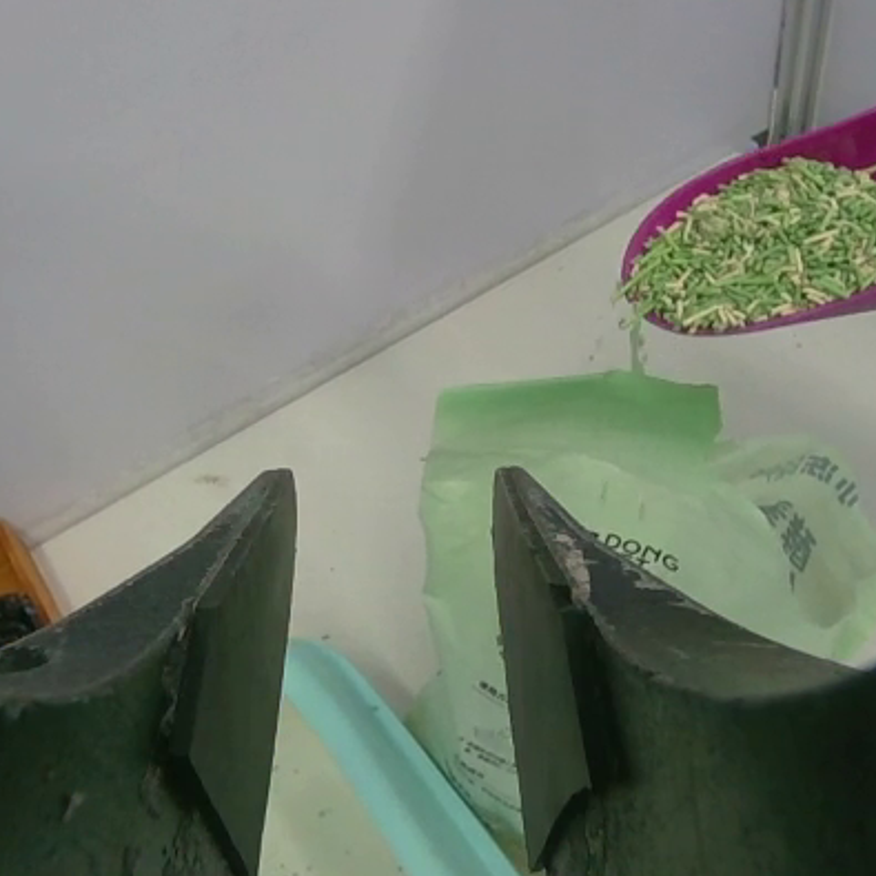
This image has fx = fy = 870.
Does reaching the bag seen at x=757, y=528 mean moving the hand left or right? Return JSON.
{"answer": "right"}
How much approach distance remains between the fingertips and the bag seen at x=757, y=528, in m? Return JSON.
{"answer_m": 0.080}
